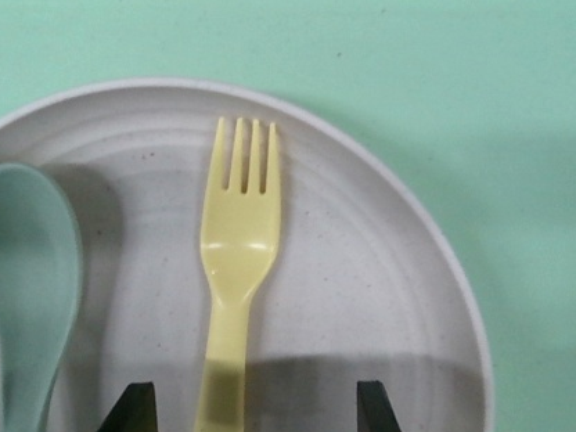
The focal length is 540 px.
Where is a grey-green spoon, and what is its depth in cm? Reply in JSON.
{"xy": [21, 220], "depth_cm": 16.5}
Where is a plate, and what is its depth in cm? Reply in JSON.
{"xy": [366, 297], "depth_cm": 18.1}
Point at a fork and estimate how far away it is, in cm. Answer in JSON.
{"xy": [243, 208], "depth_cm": 16.8}
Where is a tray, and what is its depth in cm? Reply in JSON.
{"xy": [544, 93], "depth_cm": 17.3}
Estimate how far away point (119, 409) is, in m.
0.139
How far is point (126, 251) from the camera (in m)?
0.181
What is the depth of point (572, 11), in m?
0.171
